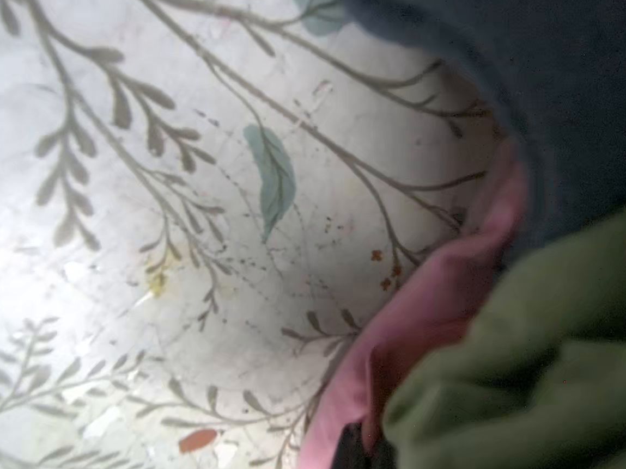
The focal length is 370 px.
(1) How far into the scene is point (7, 228), counting from the camera?
Solution: The depth of point (7, 228) is 3.3 inches.
(2) Say the depth of point (283, 267).
Solution: As far as I can tell, point (283, 267) is 4.1 inches from the camera.
(3) Based on this photo, what's the distance between point (333, 224) and point (7, 228)?
Solution: In the real scene, point (333, 224) and point (7, 228) are separated by 2.7 inches, point to point.
(4) Distance of point (12, 460) from the lens?
Solution: In this image, the depth of point (12, 460) is roughly 4.0 inches.
